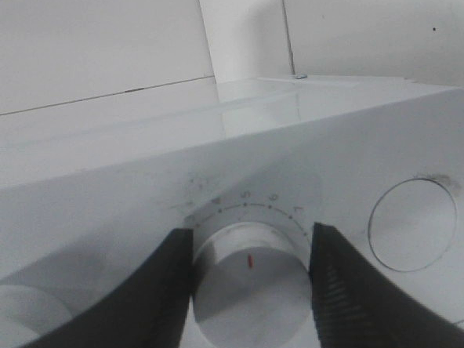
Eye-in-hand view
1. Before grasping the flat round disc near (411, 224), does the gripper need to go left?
Nope
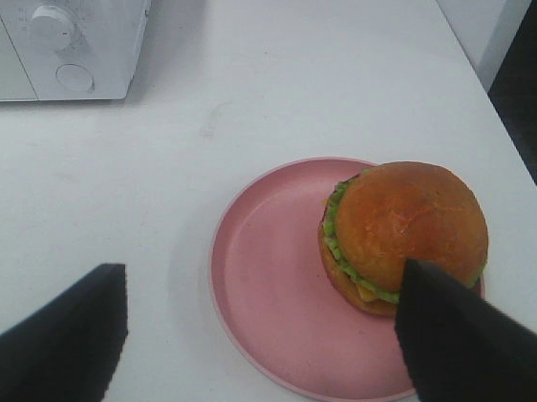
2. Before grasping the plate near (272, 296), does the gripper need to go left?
Nope
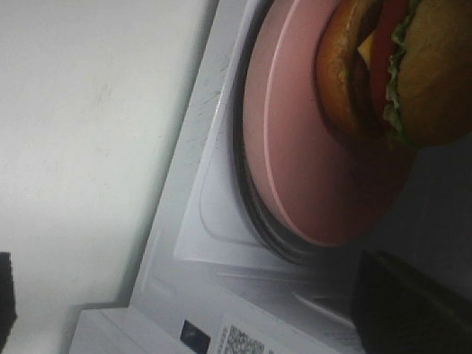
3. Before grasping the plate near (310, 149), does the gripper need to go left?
Nope
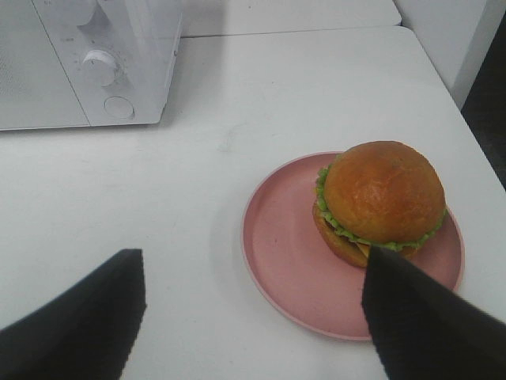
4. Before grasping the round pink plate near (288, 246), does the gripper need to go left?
Nope
